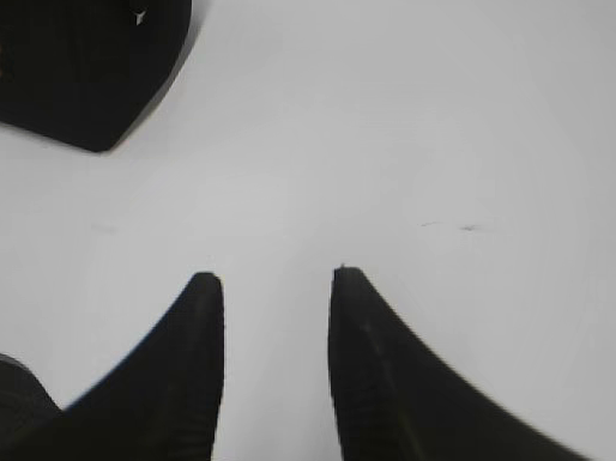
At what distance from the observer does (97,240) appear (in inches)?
14.15

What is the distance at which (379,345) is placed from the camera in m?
0.090

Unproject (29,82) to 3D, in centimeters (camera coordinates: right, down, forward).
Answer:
(-17.3, -9.3, 35.7)

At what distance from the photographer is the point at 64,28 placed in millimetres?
335

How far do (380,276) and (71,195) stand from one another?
0.203 metres

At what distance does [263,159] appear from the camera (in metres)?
0.401

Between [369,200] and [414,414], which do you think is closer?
[414,414]

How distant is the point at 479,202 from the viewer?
1.318ft

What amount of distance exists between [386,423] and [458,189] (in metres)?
0.345

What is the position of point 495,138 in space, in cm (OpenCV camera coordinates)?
(13.6, -6.7, 43.1)

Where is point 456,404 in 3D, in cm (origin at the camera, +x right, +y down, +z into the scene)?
(1.9, 2.2, 7.7)

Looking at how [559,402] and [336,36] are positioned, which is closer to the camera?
[559,402]

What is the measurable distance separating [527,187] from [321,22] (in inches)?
8.18

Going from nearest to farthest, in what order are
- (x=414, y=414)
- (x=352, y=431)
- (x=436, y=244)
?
(x=414, y=414), (x=352, y=431), (x=436, y=244)

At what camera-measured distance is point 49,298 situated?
1.109ft

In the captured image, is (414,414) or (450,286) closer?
(414,414)

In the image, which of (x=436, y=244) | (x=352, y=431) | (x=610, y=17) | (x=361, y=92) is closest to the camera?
(x=352, y=431)

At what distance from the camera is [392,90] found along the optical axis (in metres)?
0.444

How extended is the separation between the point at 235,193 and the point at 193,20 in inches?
6.58

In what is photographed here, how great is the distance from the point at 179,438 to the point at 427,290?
0.309 metres

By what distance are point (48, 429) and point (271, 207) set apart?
1.042 ft

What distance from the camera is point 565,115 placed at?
448 millimetres

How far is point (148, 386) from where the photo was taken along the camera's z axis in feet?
0.255
